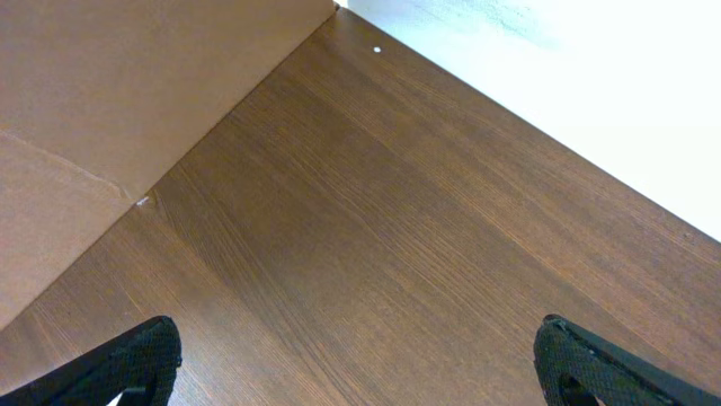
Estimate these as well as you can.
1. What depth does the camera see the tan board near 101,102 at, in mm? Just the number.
398
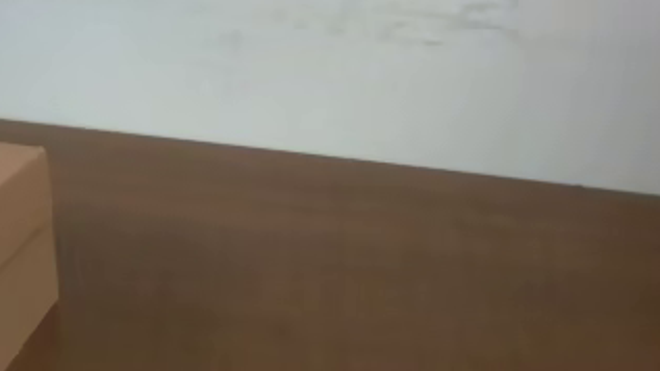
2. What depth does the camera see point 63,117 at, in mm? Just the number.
621
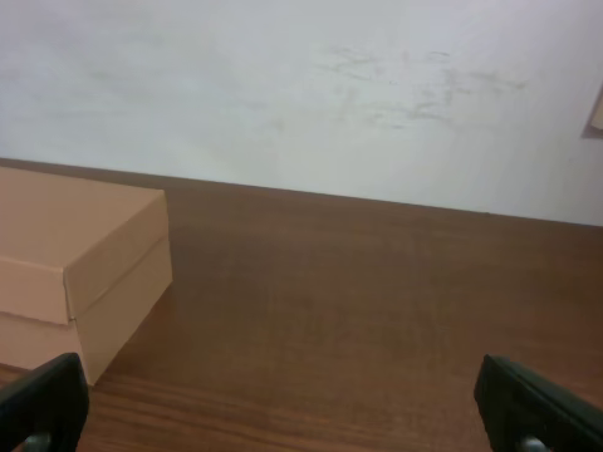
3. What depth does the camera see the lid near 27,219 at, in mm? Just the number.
288
